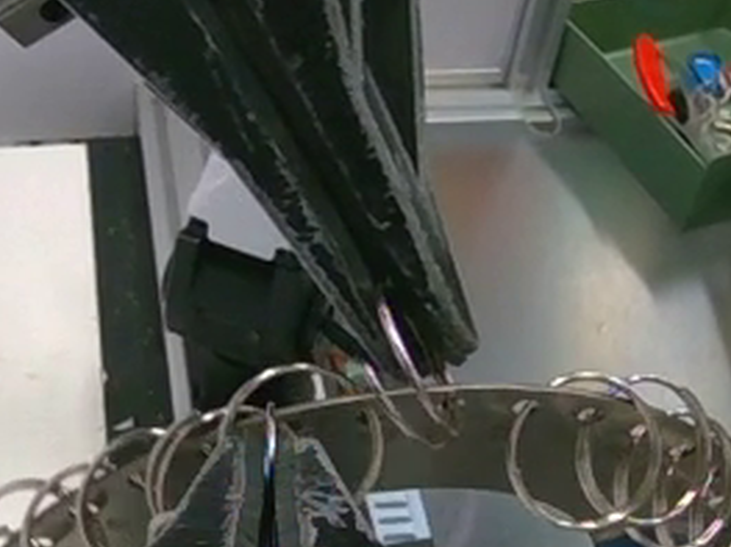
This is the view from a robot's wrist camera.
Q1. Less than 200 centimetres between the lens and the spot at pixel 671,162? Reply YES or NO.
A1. YES

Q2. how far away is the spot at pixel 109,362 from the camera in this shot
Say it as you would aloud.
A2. Sixty-nine centimetres

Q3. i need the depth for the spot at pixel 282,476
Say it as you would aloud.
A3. Thirteen centimetres

